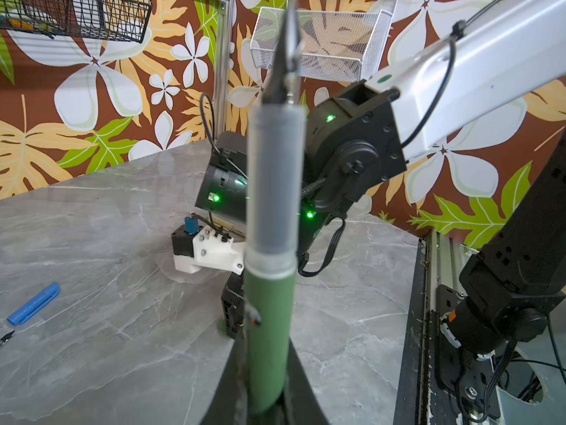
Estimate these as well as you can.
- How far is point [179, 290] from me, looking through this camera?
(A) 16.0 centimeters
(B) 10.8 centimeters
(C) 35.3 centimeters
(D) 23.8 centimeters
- (C)
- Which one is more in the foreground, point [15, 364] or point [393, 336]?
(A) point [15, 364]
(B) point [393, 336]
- (A)
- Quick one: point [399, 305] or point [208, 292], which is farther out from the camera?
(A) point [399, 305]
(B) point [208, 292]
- (A)
